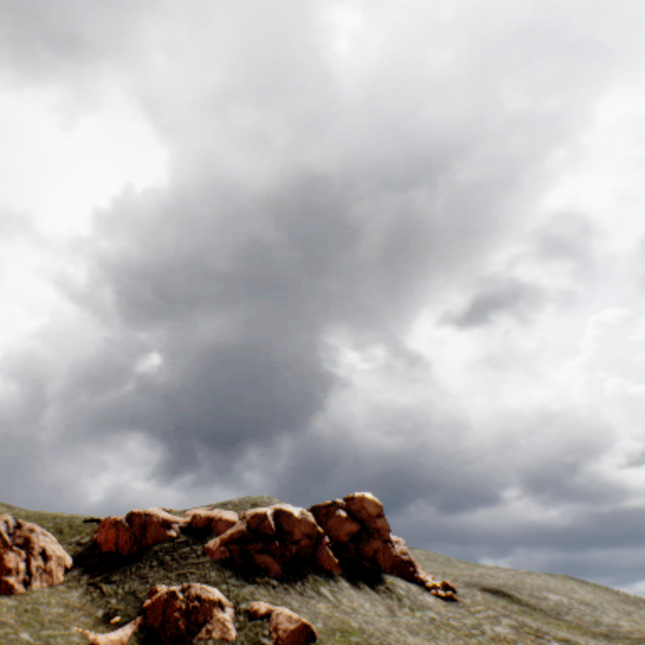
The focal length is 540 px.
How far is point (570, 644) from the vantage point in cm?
4739

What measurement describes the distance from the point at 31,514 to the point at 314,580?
37.2 metres

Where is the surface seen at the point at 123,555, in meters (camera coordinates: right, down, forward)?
(-18.24, 21.12, 46.40)

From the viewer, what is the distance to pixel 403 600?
49.0 metres

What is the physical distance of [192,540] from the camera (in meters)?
47.3

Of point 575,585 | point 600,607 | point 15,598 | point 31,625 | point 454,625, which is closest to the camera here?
point 31,625

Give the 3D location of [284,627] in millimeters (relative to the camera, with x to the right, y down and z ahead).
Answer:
(-2855, 20102, 35573)

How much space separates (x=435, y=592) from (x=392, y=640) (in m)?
15.7

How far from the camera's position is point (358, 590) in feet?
152

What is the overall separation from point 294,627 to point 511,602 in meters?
45.6

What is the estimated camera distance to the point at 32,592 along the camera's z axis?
1525 inches

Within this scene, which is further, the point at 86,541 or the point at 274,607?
the point at 86,541

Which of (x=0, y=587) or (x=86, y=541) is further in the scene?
(x=86, y=541)

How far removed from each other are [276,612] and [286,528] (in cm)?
1047

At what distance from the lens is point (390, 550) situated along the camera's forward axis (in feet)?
183

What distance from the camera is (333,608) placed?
4109 centimetres

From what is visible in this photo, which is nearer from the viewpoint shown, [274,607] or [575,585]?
[274,607]

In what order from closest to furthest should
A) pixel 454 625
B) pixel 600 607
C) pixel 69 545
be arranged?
pixel 454 625
pixel 69 545
pixel 600 607

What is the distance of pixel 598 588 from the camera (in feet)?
282

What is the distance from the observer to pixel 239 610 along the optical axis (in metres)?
37.7

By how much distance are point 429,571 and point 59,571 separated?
181 ft

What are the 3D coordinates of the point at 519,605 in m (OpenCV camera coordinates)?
(22.76, 34.33, 70.03)

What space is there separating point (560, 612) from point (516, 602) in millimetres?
4632
